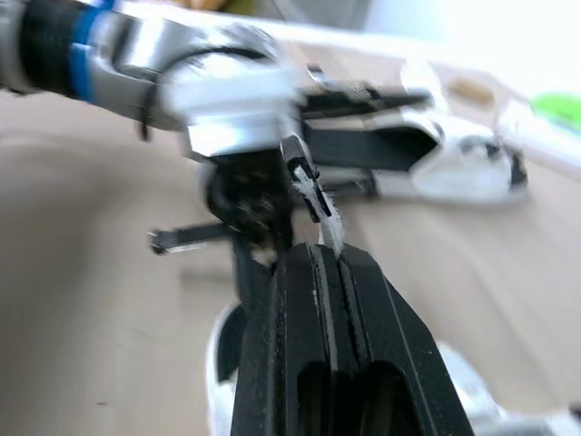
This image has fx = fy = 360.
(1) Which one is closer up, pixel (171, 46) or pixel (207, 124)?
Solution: Pixel (207, 124)
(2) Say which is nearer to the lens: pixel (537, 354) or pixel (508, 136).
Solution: Pixel (537, 354)
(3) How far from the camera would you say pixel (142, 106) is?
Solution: 19.8 cm
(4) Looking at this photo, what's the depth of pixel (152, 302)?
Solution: 20.3 cm
